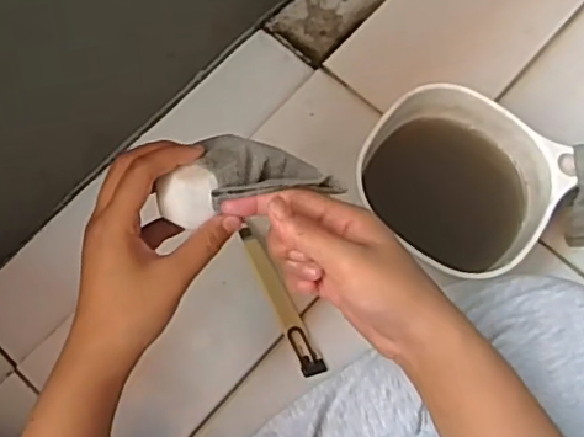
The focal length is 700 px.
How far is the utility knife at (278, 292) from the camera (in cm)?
61.1
